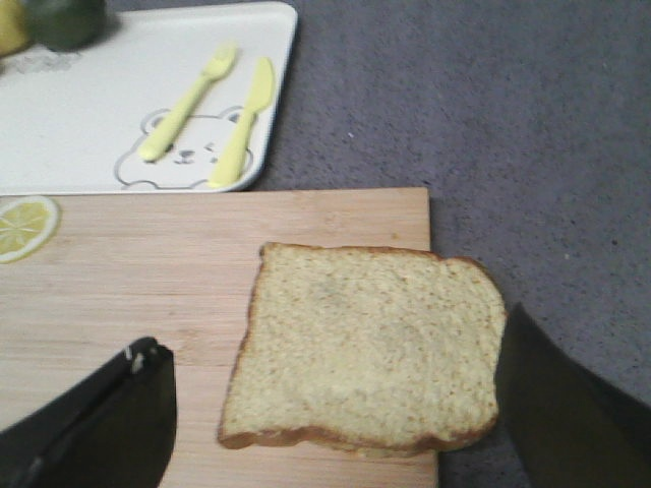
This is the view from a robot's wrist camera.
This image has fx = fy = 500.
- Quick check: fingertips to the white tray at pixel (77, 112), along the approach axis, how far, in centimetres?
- 37.8 centimetres
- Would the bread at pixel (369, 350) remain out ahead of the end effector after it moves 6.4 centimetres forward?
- Yes
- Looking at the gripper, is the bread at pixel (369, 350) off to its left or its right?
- Right
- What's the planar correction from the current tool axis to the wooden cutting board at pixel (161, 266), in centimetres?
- Left by 11.2 centimetres, down by 6.8 centimetres
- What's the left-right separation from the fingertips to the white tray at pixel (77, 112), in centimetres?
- Left by 23.3 centimetres
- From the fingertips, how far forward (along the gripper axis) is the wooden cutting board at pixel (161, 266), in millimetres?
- 206 millimetres
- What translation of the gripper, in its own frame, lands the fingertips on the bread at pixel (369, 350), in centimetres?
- Right by 2.1 centimetres, down by 8.1 centimetres, forward by 12.9 centimetres
